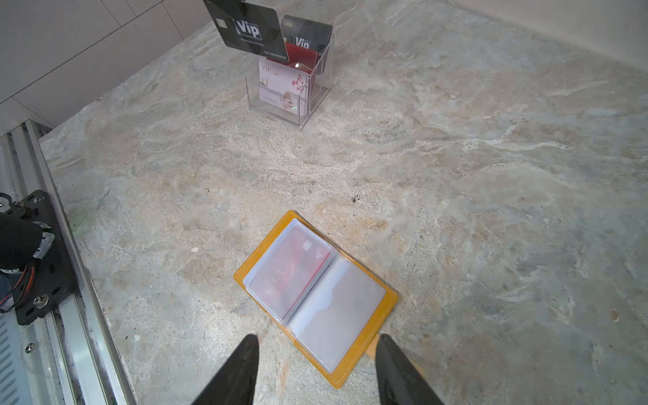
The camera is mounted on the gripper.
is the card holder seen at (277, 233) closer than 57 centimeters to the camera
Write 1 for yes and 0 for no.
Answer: 1
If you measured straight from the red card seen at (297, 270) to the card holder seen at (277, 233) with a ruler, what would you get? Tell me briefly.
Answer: Best guess: 5.3 centimeters.
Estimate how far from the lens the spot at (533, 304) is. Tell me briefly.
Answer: It's about 22.4 centimeters away.
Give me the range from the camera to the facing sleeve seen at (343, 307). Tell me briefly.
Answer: The depth is 24.0 centimeters.
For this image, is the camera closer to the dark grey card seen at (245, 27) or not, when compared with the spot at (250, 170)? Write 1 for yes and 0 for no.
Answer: 1
